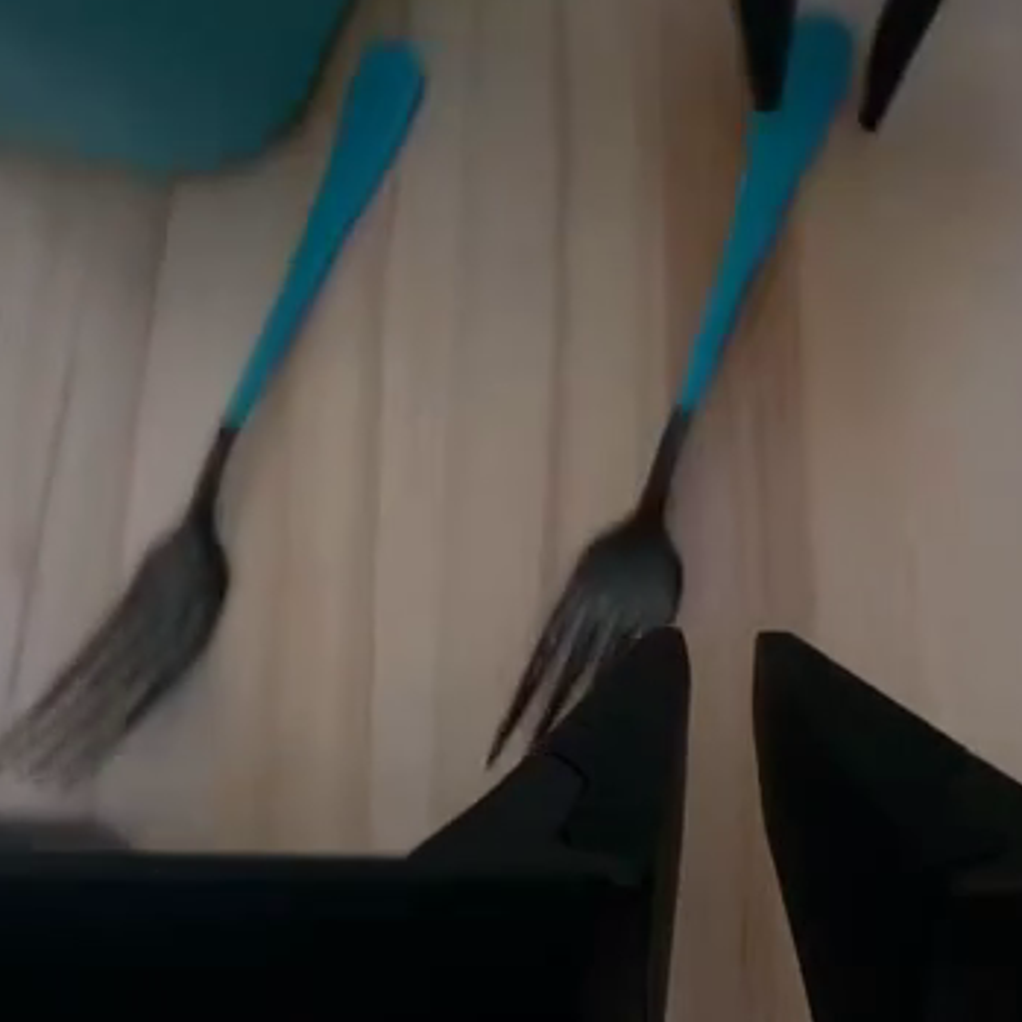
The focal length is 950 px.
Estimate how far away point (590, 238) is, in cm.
20.4
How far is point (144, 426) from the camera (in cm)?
20.6
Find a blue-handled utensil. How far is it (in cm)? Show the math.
Position in the image: (144, 645)
Opposite edges: (55, 779), (421, 94)
Apparent span = √((421 - 55)² + (779 - 94)²) = 777 px
Physical span ≈ 16.6 cm
Distance from the camera = focal length · physical span / apparent span = 950 · 16.6 / 777 = 20.3 cm
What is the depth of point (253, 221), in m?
0.216
